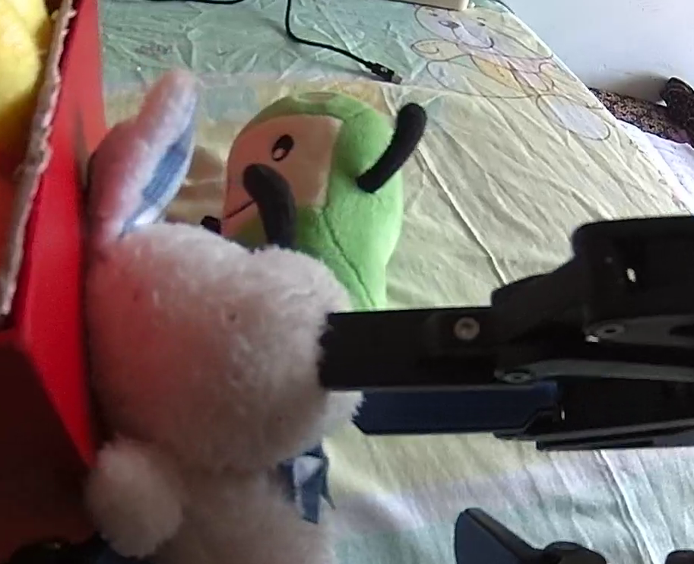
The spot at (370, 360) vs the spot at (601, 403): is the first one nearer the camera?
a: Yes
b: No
a
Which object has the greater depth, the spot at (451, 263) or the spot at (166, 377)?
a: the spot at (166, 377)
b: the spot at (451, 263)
b
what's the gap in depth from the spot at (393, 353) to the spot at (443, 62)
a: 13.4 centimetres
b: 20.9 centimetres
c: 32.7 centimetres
c
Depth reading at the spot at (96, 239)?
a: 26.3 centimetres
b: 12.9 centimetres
b
